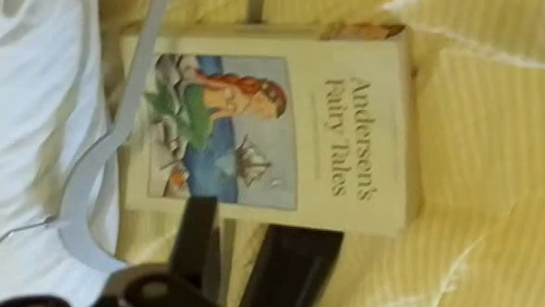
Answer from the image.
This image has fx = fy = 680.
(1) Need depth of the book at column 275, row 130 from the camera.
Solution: That's 44.2 centimetres.
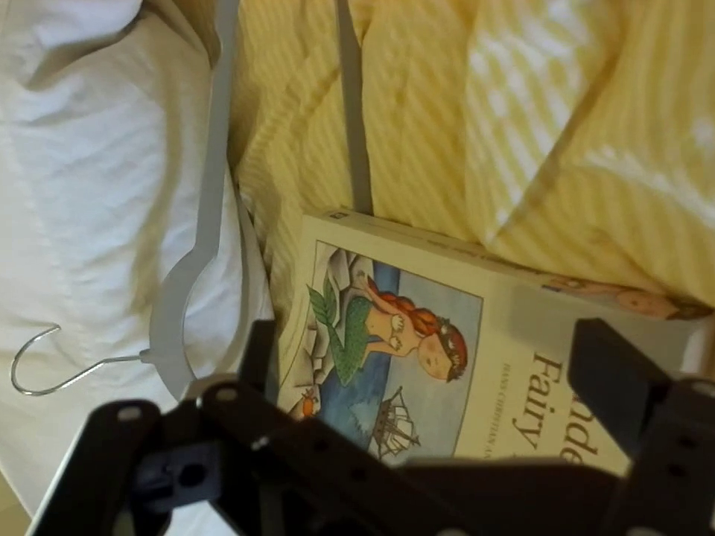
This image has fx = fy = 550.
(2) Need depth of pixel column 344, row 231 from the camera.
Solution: That's 28.0 centimetres.
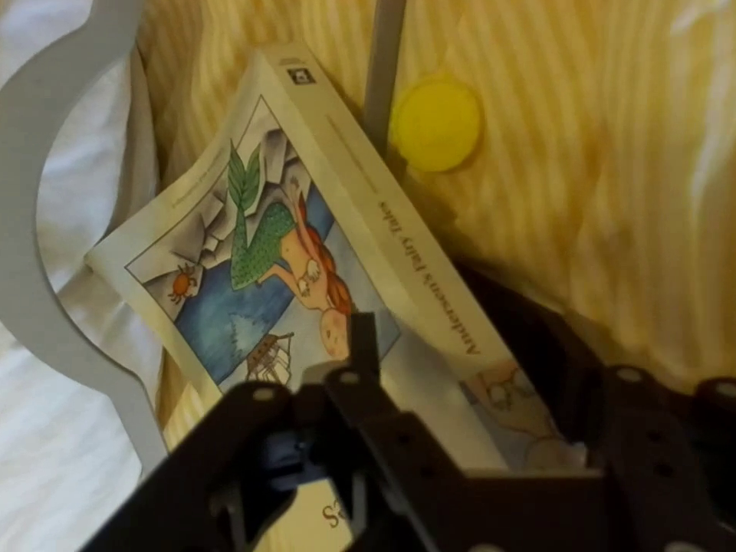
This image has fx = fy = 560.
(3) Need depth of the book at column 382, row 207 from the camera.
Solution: That's 17.3 centimetres.
